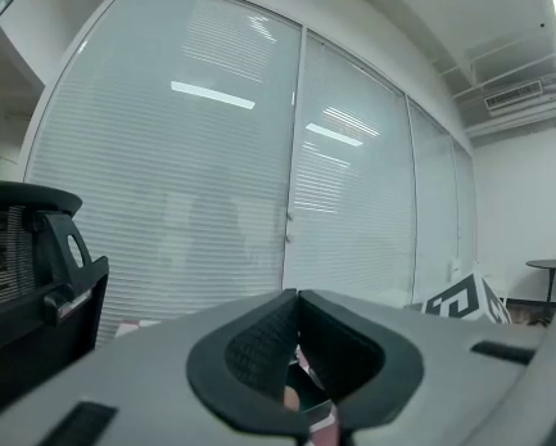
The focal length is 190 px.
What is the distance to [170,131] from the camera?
0.64 metres

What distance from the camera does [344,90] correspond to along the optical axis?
98.0 cm

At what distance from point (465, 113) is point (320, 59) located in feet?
10.47

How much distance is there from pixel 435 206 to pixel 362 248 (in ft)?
3.48

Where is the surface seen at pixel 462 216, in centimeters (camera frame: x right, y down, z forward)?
(221.1, -1.1, 173.9)

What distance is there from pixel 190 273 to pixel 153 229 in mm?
204

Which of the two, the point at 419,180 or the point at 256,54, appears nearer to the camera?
the point at 256,54

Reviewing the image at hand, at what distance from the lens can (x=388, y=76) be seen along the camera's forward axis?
1147 mm

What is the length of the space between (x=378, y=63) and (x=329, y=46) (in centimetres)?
56.3

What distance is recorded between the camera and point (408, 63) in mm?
1395

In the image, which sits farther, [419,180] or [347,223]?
[419,180]

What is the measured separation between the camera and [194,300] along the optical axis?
0.69m

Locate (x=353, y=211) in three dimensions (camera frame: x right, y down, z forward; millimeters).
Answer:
(402, -57, 979)

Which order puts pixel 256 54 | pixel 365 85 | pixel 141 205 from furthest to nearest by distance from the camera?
pixel 365 85, pixel 256 54, pixel 141 205

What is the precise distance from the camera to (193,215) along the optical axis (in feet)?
2.27

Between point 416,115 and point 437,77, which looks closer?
point 416,115

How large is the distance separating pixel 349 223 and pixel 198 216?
72.2cm

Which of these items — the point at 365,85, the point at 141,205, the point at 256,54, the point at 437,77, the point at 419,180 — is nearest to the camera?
the point at 141,205

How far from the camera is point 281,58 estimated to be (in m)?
0.81

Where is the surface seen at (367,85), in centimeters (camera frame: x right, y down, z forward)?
(62.6, -97.2, 107.4)

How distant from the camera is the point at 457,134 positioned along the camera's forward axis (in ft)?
6.05

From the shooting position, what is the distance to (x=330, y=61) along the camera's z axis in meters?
0.94

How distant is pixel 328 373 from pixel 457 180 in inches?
106.77
